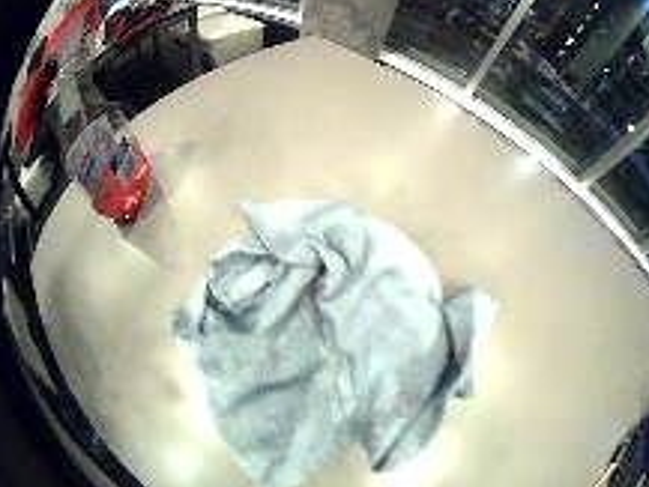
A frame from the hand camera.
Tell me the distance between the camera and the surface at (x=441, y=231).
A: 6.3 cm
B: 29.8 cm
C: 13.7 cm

B

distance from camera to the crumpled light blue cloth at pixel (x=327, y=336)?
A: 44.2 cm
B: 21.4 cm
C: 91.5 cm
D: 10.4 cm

B

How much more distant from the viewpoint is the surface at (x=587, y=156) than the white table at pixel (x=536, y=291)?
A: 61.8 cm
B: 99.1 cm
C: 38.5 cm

A

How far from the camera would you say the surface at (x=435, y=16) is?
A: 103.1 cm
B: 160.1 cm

A

